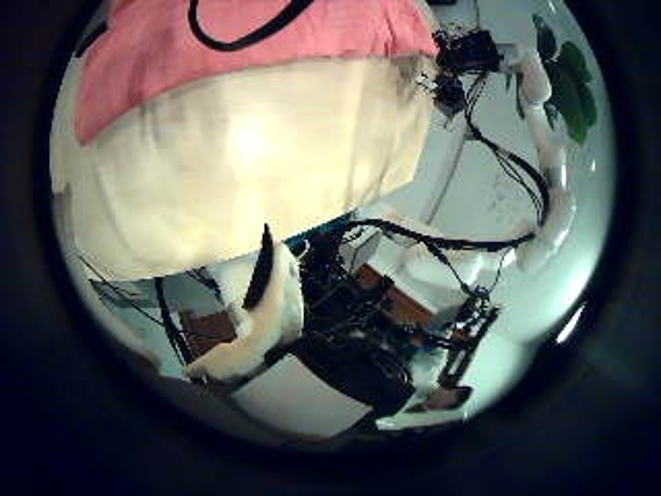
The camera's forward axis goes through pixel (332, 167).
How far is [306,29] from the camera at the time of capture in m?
0.160

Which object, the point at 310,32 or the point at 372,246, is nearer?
the point at 310,32

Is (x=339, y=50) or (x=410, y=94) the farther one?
(x=410, y=94)

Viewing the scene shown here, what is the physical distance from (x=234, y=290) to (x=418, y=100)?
2.352ft

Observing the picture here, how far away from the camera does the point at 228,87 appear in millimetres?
151

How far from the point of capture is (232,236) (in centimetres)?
22.3

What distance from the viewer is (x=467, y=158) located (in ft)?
2.835

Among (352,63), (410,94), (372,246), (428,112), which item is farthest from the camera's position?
(372,246)

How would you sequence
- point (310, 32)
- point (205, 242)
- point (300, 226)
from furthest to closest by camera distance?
point (300, 226), point (205, 242), point (310, 32)

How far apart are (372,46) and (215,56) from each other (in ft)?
0.827

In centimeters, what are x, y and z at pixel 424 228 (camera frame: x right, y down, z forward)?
(27.6, 18.4, 41.2)

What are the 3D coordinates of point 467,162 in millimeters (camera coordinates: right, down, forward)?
(937, -36, 868)

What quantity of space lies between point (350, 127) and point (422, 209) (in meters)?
1.188

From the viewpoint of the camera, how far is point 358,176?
40.4cm

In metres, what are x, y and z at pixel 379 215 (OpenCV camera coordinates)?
(0.153, 0.161, 0.495)

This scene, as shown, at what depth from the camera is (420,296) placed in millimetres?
1190

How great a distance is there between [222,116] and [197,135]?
3.8 centimetres

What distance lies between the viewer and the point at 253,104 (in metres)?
0.179

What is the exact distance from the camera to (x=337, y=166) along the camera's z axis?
33.5 centimetres

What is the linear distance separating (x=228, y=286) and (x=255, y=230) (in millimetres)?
119

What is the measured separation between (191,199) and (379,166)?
1.462ft

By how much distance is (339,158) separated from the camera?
12.94 inches

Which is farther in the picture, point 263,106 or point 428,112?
point 428,112
